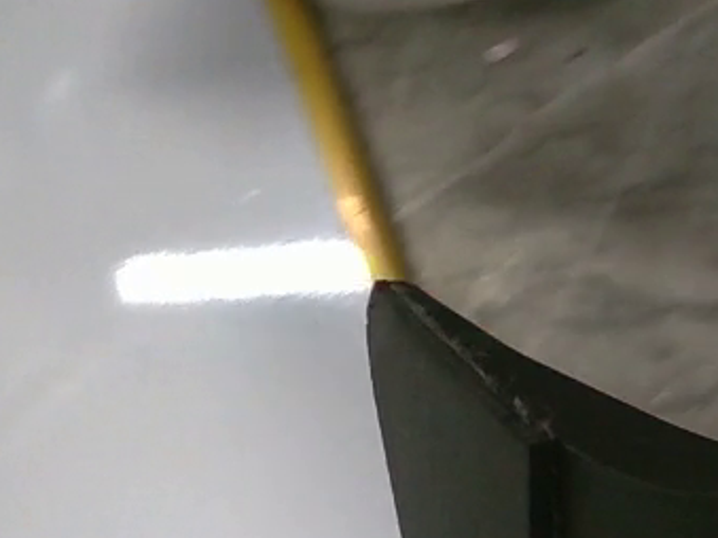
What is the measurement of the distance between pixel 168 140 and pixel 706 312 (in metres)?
0.10

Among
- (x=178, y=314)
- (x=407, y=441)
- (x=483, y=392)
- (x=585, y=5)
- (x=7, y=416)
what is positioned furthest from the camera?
(x=7, y=416)

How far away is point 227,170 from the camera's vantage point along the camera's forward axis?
18.7 cm

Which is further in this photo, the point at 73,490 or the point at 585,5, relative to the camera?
the point at 73,490

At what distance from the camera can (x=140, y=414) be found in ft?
0.72

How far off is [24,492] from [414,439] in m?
0.16

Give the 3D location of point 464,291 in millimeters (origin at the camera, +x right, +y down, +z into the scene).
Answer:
(19, 4, 183)

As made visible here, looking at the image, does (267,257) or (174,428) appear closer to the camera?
(267,257)

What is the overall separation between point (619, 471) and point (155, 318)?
0.15 m

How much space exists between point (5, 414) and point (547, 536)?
0.18 m

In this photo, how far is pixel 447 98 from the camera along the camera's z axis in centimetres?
16.9

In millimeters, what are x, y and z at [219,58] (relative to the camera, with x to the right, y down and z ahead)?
(-28, -42, 178)

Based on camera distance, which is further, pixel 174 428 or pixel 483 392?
pixel 174 428

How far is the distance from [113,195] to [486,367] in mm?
117

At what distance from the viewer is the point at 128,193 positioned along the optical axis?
7.71 inches

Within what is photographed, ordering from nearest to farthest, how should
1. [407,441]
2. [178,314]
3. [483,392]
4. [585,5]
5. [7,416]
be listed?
1. [483,392]
2. [407,441]
3. [585,5]
4. [178,314]
5. [7,416]

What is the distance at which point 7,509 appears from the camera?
247mm

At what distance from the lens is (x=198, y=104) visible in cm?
18.3

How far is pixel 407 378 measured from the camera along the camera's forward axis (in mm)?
129

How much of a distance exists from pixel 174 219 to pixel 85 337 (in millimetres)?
43

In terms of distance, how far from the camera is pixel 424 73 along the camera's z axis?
0.17m

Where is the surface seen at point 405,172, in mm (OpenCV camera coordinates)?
(8, -18, 177)

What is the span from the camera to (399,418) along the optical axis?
13.3 cm
